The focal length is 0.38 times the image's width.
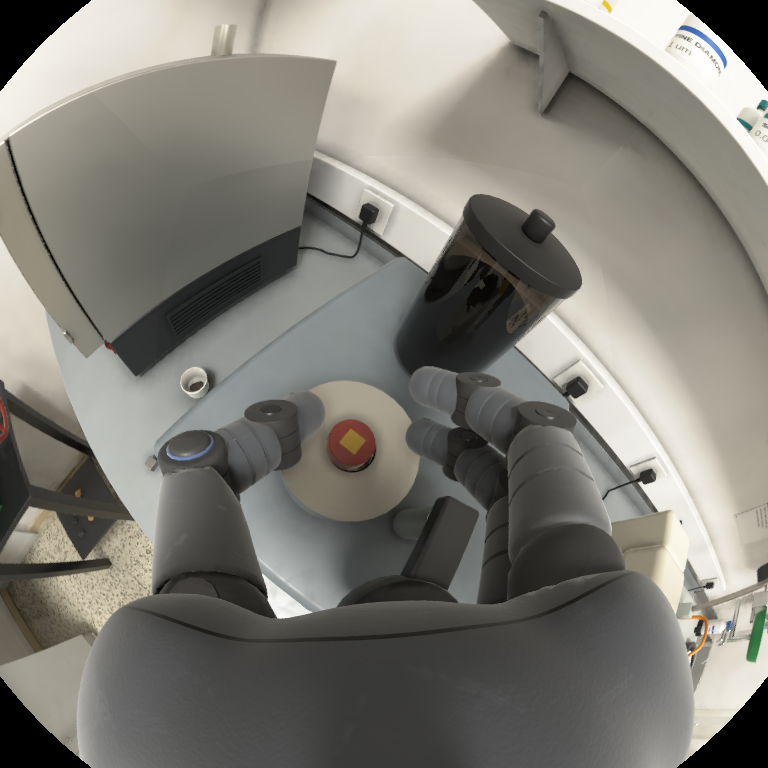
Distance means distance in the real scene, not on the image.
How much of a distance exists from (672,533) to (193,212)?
2.551 ft

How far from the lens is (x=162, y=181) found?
0.666ft

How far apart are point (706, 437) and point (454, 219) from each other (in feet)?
2.526

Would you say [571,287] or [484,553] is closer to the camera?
[484,553]

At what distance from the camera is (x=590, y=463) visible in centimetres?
60.8

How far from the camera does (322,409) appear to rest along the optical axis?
14.4 centimetres

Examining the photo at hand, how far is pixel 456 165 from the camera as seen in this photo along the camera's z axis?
1.386 ft

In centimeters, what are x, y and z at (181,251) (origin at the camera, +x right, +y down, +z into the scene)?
(-28.0, -18.3, 30.5)

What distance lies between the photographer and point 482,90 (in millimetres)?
287

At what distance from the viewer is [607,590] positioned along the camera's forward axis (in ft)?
0.082

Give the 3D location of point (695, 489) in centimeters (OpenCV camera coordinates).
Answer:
(86.6, 29.3, 43.1)

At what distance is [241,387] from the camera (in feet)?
0.836

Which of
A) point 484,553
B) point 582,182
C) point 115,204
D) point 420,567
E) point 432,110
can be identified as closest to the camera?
point 484,553

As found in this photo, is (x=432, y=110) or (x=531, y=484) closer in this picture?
(x=531, y=484)

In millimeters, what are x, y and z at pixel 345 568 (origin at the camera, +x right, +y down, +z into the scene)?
(-33, 157, 212)

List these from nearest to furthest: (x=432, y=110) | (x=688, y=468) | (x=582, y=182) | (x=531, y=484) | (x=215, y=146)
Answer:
(x=531, y=484)
(x=215, y=146)
(x=582, y=182)
(x=432, y=110)
(x=688, y=468)

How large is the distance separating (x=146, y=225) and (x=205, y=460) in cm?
34.4

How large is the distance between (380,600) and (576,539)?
12.9 centimetres

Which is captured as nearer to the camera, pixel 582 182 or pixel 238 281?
pixel 582 182

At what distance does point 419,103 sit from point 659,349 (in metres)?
0.652

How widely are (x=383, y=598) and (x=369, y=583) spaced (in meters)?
0.019

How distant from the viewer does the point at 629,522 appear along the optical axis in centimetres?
30.2

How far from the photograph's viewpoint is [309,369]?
0.935 feet
